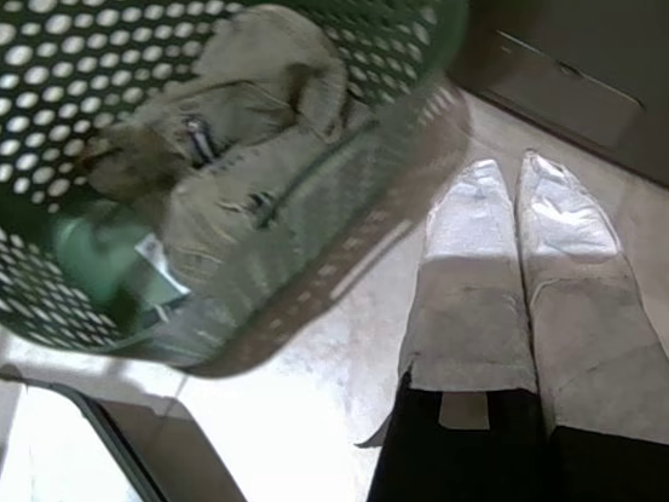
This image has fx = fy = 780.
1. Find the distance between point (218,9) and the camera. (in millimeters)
Around 748 millimeters
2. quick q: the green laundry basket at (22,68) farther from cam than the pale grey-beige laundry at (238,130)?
No
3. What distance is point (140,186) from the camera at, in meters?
Around 0.769 meters
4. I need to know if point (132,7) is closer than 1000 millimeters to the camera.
Yes
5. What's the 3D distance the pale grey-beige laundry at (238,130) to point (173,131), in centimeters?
Around 5.9 centimeters
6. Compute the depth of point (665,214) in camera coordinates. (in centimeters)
Around 78.7 centimeters
